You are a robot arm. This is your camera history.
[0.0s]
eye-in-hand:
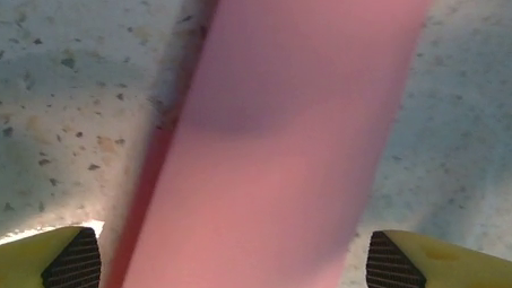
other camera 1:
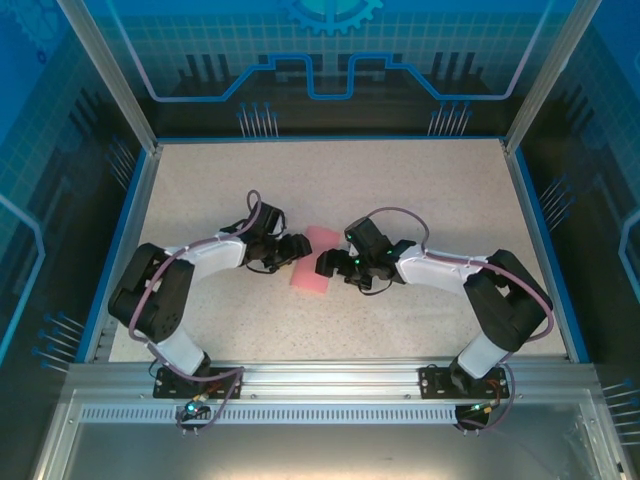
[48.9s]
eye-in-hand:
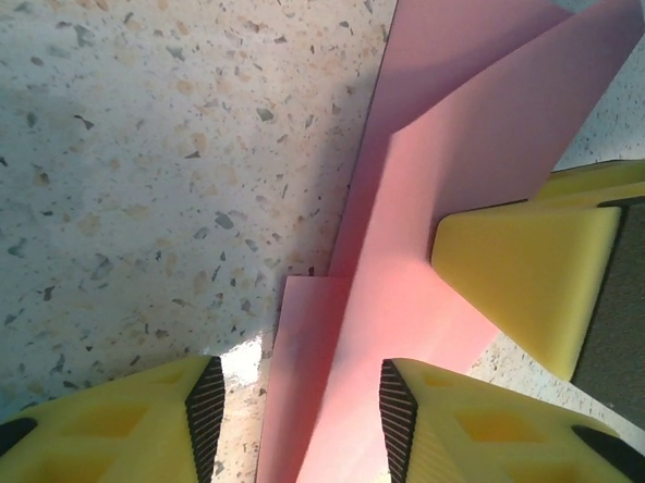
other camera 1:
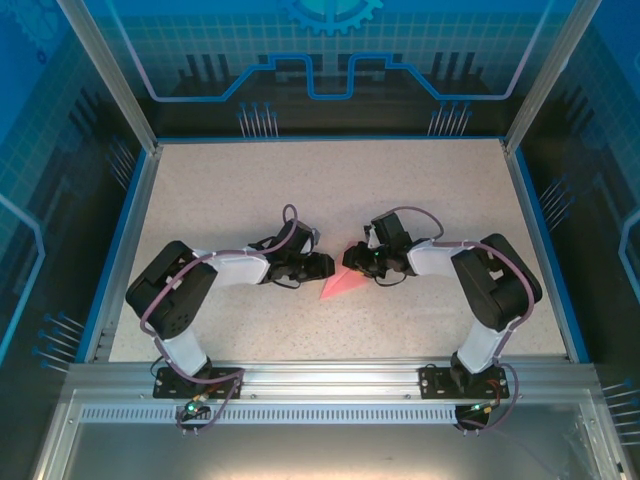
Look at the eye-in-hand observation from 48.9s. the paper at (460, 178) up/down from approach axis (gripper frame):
up by 3.2 cm
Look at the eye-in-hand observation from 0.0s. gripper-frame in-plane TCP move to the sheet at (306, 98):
right by 2.3 cm, up by 0.5 cm
